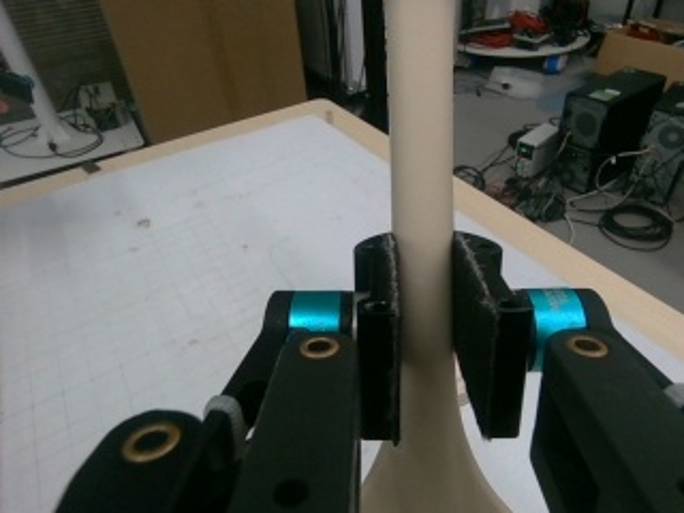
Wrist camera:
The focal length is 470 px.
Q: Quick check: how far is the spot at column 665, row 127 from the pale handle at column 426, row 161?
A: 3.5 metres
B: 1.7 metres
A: B
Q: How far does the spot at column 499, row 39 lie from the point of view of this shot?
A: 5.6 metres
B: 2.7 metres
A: B
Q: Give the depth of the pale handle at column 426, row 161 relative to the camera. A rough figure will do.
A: 0.1 metres
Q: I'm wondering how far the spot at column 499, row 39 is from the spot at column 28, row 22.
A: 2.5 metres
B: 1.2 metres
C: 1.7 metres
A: A
